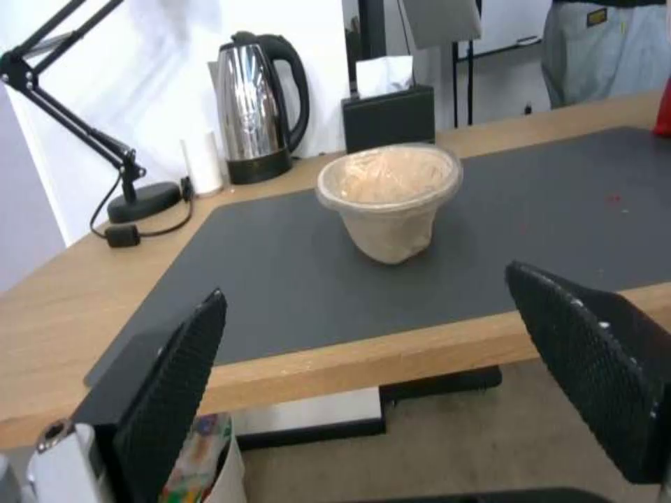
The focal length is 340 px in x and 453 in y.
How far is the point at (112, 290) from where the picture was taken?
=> 416 mm
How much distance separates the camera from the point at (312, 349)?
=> 264 mm
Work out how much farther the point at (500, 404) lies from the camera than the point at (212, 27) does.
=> 393 mm
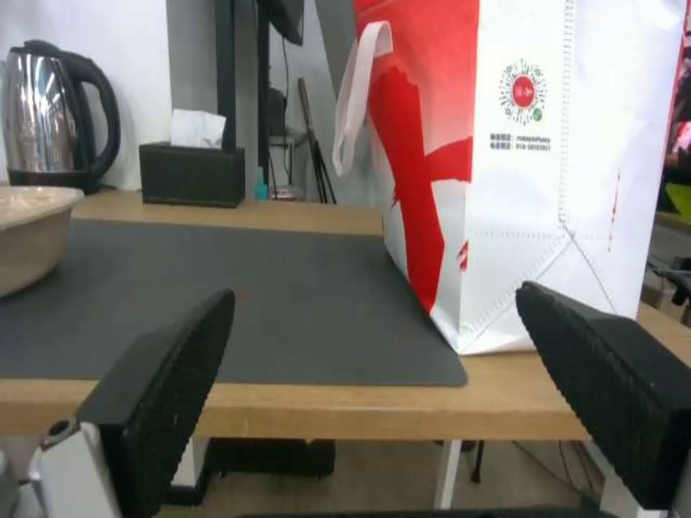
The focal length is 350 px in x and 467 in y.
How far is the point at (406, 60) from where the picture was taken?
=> 329 mm
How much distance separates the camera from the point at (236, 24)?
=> 1018 mm
